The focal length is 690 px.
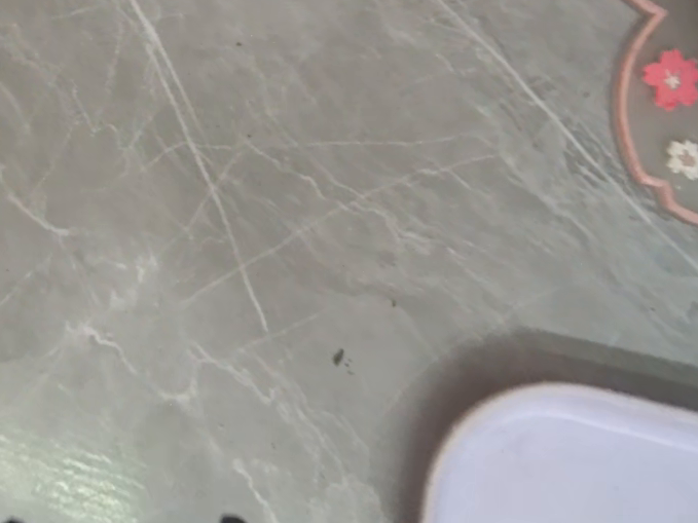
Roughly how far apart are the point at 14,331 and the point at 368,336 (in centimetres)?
10.6

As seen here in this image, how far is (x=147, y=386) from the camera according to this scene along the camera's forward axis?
0.672 ft

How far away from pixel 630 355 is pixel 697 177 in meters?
0.049

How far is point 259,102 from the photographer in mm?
214

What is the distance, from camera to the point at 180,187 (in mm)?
209

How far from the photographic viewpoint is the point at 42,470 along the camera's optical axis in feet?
0.653

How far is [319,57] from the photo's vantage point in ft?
0.712

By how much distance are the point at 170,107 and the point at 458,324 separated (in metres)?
0.103

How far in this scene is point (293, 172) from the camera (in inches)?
8.44

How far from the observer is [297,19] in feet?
0.711

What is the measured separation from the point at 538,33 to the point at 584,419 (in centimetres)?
10.2

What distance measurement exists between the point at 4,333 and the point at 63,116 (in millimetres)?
67

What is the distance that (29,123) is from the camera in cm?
20.2

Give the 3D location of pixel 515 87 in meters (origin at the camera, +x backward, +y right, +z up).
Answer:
(-0.225, 0.045, 0.049)

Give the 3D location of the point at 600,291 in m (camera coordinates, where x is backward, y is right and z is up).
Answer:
(-0.225, 0.064, -0.006)

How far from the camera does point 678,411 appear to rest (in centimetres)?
21.3

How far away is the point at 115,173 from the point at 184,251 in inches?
1.25

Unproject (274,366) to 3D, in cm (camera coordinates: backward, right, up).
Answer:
(-21.1, -2.3, -2.8)
